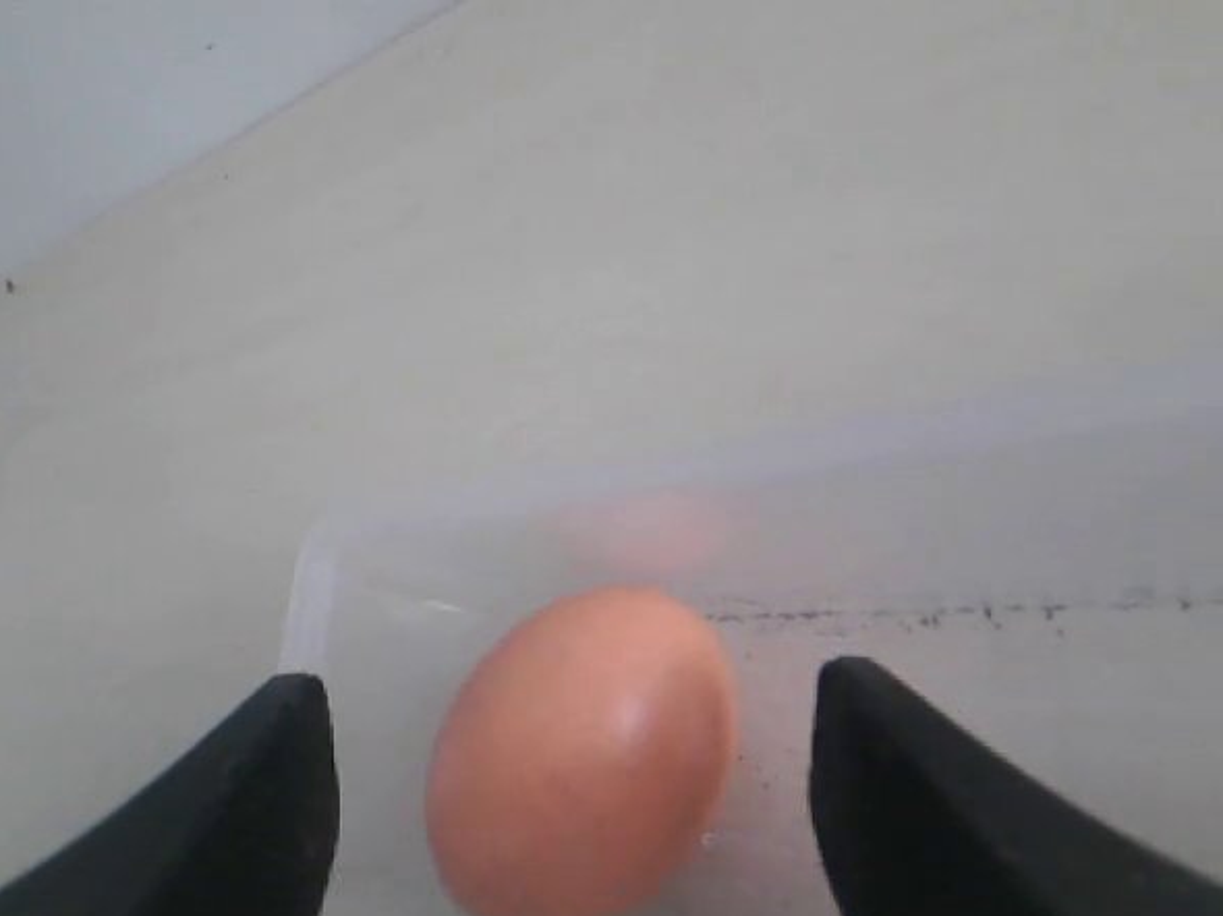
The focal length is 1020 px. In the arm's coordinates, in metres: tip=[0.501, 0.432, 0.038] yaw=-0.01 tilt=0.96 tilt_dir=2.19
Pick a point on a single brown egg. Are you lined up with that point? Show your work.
Single brown egg: pixel (581, 757)
Where the gripper would land if lowered vertically: (718, 765)
Offset right in the image ~ -0.015 m
Offset up in the image ~ 0.001 m
Image right, in the arm's axes = (cos(yaw), sin(yaw)) = (cos(-0.01), sin(-0.01)) = (1.000, -0.010)
Image up, in the arm's axes = (-sin(yaw), cos(yaw)) = (0.010, 1.000)
Move = offset right * image right + offset up * image up = -0.015 * (1.000, -0.010) + 0.001 * (0.010, 1.000) = (-0.015, 0.001) m
Goal = tip + move = (0.501, 0.432) + (-0.015, 0.001) = (0.486, 0.433) m
Length of the move = sqrt((-0.015)**2 + 0.001**2) = 0.015 m
Lined up (within 0.02 m)? 0.015 < 0.02, so yes
